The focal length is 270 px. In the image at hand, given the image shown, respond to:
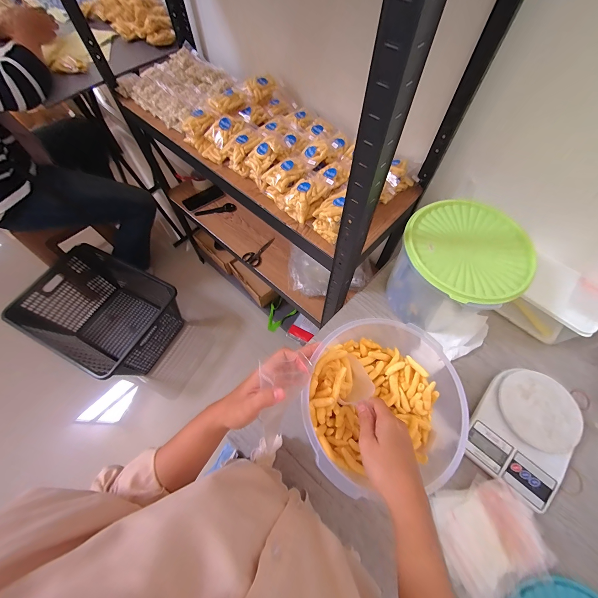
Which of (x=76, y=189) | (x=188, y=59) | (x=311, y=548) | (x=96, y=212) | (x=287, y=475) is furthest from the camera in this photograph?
(x=96, y=212)

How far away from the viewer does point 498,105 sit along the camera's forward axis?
0.500 m

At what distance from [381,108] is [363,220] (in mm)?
174

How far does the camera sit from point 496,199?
1.904 feet

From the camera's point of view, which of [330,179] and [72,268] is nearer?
[330,179]

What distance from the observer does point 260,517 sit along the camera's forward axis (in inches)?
10.28

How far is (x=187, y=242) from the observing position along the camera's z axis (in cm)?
163.8

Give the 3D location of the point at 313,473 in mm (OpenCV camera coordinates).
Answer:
(25, 301, 465)

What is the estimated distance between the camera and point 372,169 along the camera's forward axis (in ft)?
1.140

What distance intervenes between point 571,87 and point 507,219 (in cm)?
22.1

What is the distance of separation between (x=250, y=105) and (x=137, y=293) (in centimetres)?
133.3

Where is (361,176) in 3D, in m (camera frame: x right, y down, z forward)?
(0.084, -0.165, 0.365)

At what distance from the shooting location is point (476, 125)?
529 millimetres

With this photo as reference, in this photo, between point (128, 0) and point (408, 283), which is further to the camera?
point (128, 0)

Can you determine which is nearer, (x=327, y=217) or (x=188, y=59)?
(x=327, y=217)

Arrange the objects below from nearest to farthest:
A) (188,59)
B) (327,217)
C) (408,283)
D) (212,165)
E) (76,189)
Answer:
1. (327,217)
2. (408,283)
3. (212,165)
4. (188,59)
5. (76,189)

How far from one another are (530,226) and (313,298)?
58.1cm

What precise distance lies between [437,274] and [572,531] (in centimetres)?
46.5

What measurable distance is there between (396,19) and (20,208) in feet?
4.497

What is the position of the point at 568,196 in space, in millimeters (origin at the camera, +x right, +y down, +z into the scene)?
(501, -191, 502)

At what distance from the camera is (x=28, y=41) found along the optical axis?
2.818 ft

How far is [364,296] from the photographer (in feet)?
2.046

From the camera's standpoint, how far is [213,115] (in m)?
0.689
